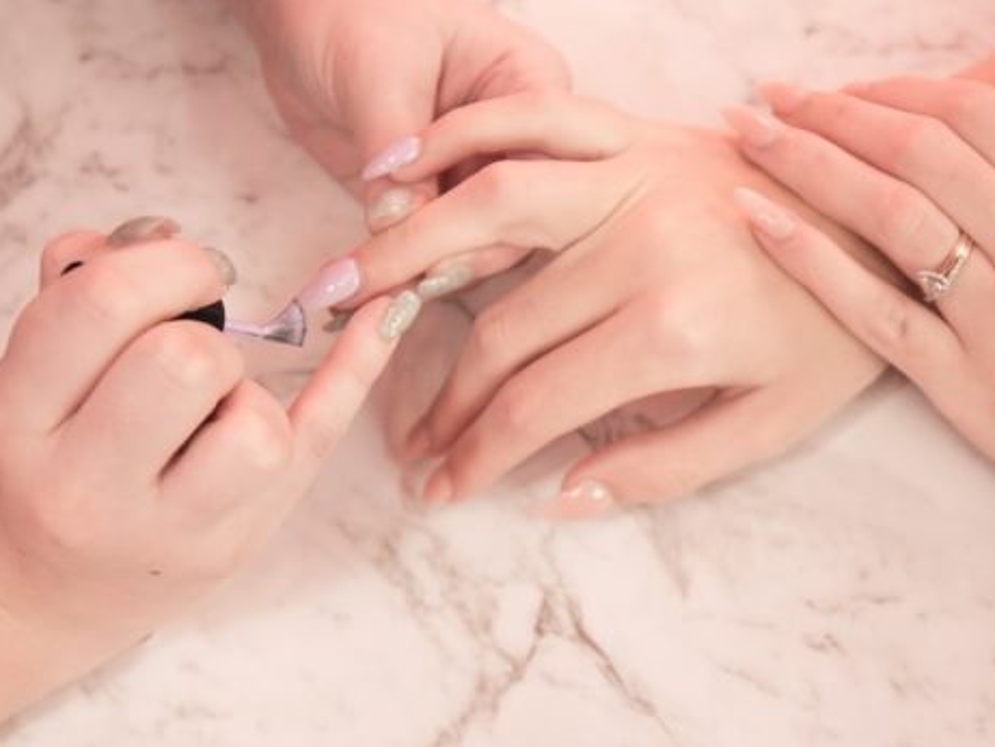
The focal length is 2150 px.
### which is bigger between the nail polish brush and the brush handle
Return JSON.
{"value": "nail polish brush"}

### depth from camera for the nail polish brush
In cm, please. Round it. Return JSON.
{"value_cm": 56}

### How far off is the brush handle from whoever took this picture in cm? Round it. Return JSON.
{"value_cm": 52}

